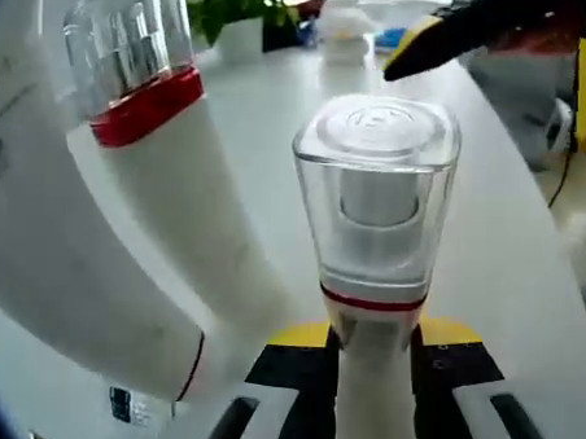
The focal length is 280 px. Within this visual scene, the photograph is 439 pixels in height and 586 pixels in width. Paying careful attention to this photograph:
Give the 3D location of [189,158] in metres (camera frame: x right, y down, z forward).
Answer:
(-0.035, -0.019, 0.085)

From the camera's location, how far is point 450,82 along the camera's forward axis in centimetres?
39.3

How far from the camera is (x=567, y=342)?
0.088 meters

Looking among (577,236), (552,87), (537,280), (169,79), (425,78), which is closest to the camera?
(169,79)

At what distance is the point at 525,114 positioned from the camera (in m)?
0.907

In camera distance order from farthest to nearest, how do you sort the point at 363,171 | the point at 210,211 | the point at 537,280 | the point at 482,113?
1. the point at 482,113
2. the point at 537,280
3. the point at 210,211
4. the point at 363,171

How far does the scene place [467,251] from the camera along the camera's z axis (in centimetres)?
15.6

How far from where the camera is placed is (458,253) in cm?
15.7

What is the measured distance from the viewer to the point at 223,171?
10.4 cm

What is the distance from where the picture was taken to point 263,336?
14.8 centimetres

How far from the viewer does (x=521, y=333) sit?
106 mm

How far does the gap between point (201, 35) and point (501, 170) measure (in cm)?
78.7

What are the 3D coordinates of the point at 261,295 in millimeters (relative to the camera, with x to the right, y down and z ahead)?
(-19, 41, 146)

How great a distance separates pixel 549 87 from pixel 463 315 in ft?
4.616

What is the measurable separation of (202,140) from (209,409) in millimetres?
134

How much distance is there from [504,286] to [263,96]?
1.418 feet

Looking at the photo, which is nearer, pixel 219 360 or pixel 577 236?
pixel 219 360

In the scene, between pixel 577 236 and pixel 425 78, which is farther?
pixel 577 236

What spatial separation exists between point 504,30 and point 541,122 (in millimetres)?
1343

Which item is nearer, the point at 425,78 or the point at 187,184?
the point at 187,184

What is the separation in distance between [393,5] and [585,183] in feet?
6.308

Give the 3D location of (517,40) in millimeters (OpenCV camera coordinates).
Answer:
(138, -119, 105)

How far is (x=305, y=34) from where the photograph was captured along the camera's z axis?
29.47 inches
